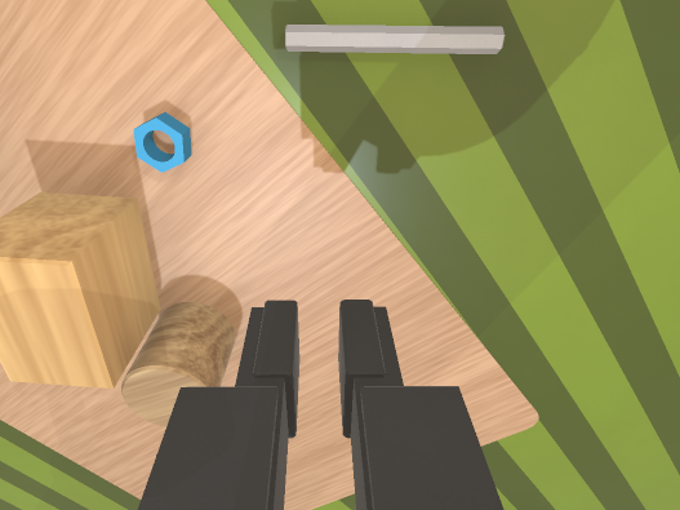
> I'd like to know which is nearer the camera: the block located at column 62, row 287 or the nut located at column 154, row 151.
the block
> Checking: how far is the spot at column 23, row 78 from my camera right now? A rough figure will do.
approximately 16 cm
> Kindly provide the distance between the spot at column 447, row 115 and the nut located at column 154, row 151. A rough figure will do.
approximately 12 cm
